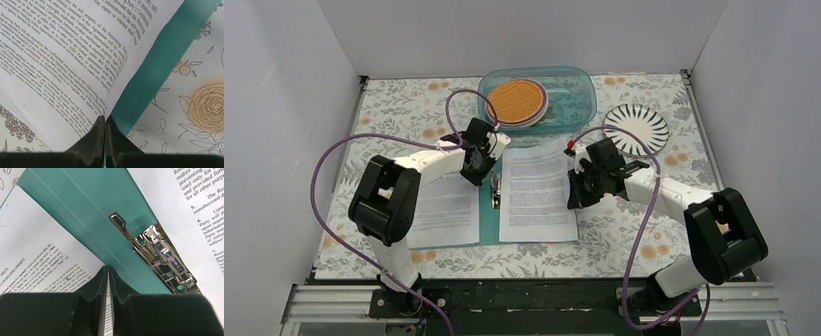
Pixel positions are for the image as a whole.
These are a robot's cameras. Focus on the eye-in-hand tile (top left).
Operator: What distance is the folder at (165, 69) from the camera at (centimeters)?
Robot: 15.0 centimeters
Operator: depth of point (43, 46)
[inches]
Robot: 7.5 inches
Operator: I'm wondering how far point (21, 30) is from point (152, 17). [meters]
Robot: 0.133 meters
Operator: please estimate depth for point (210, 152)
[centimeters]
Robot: 15.4 centimeters
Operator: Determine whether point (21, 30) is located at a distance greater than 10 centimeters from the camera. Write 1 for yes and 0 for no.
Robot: 1
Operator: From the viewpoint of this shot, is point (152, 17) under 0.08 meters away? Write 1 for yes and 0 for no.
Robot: 0
